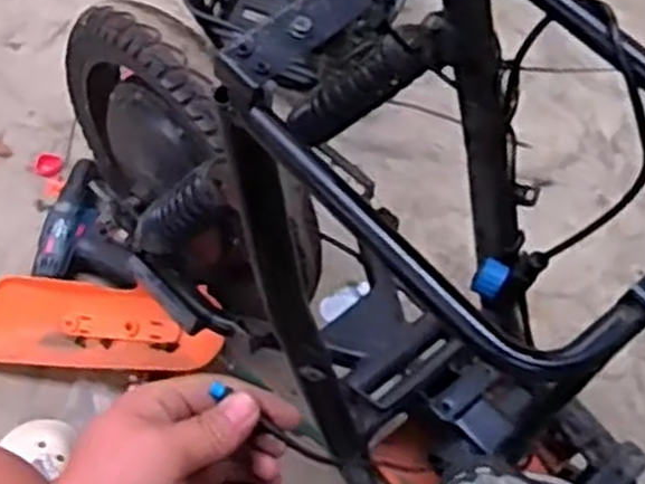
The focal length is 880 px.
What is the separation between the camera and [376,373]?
0.844 m

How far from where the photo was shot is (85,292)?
3.619 feet

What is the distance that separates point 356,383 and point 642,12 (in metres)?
0.903

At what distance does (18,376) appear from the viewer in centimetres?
108.8

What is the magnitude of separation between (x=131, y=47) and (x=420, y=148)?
1.899 feet

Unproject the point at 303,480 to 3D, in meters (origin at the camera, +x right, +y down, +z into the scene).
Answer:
(-0.026, 0.286, 1.060)

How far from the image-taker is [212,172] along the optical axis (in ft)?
2.123

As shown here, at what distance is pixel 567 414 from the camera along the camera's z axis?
86.7 centimetres

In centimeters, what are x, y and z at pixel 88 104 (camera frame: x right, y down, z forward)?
(-27.6, -16.2, 101.2)

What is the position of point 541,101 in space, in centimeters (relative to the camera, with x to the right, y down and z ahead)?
(30.5, -20.2, 139.5)

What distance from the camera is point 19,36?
1.300m

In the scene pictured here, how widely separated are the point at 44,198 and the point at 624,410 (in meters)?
0.789

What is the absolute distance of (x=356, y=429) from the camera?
2.602 ft

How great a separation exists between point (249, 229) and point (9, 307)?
0.588m

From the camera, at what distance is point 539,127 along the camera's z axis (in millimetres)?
1385

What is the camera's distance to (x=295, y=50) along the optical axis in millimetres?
540
